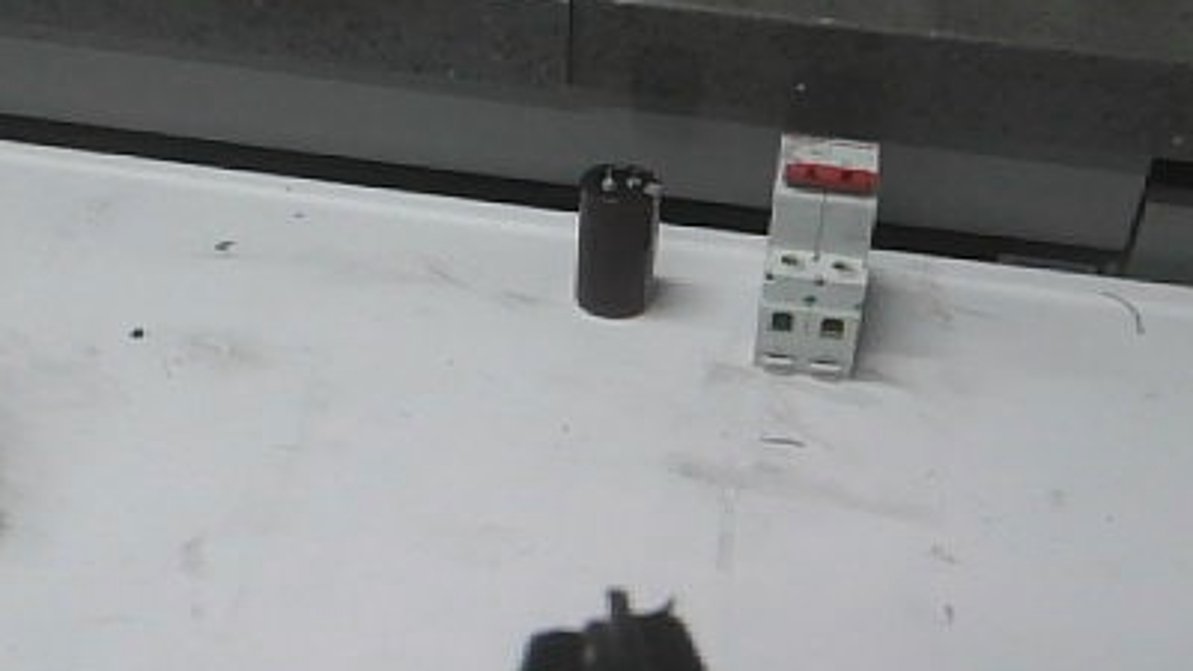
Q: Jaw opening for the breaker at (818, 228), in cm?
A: 3.5
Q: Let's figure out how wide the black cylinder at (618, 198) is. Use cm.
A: 2.7
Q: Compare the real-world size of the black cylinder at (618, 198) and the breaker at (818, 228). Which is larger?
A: breaker
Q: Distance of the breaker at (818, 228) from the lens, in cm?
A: 50.3
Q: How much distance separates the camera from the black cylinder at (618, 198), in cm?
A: 52.1
